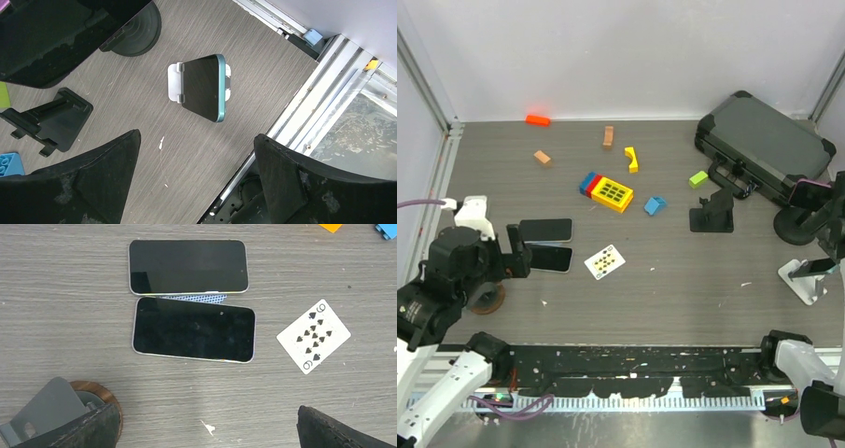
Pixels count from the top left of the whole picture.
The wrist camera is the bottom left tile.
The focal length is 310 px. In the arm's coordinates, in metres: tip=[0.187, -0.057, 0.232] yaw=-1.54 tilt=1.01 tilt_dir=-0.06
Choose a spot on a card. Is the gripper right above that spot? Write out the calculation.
Card: pixel (314, 336)
Going straight down, the gripper lands at: (180, 411)
Offset right in the image ~ 0.173 m
Offset up in the image ~ 0.100 m
Image right, in the arm's axes = (cos(yaw), sin(yaw)) = (cos(-1.54), sin(-1.54)) = (0.031, -1.000)
Image up, in the arm's axes = (-sin(yaw), cos(yaw)) = (1.000, 0.031)
Move = offset right * image right + offset up * image up = 0.173 * (0.031, -1.000) + 0.100 * (1.000, 0.031) = (0.105, -0.170) m
New position = tip + move = (0.187, -0.057) + (0.105, -0.170) = (0.292, -0.227) m
Length of the move = sqrt(0.105**2 + (-0.170)**2) = 0.200 m
Lined up (within 0.02 m)? 0.200 >= 0.02, so no
